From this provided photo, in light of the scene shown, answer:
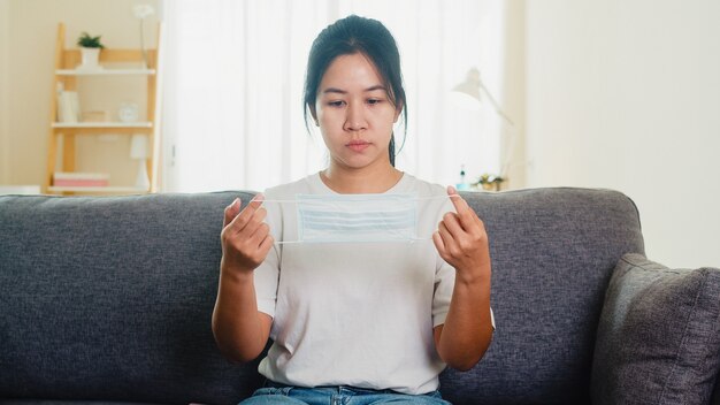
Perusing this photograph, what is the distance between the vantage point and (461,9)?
4621 millimetres

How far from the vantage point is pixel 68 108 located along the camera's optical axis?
4.78 meters

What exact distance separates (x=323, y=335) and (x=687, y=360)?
1.75 feet

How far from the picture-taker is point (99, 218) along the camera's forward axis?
148 centimetres

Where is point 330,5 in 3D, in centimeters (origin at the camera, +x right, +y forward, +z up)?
(-19, 471, 125)

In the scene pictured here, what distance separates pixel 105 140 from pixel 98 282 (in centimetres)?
383

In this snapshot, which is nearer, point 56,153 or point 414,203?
point 414,203

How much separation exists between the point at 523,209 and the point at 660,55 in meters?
1.03

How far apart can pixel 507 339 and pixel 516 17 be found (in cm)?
359

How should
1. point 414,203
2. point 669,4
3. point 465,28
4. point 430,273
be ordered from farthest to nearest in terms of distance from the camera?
1. point 465,28
2. point 669,4
3. point 430,273
4. point 414,203

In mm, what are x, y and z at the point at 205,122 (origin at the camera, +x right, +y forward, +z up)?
(-998, 4789, 515)

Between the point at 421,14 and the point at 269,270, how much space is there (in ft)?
12.1

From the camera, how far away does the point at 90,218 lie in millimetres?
1481

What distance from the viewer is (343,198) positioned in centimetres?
102

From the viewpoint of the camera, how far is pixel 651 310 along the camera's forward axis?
1.10 metres

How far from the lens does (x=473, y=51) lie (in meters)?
4.62

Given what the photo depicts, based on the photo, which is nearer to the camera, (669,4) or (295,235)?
(295,235)

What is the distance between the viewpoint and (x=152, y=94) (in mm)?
4734

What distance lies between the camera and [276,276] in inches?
48.9

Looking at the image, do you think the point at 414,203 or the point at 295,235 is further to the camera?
the point at 295,235

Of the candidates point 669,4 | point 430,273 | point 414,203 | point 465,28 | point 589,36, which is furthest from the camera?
point 465,28

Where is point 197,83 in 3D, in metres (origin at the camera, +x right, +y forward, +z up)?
(-1.05, 4.80, 0.77)

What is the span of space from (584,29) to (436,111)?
5.46 feet
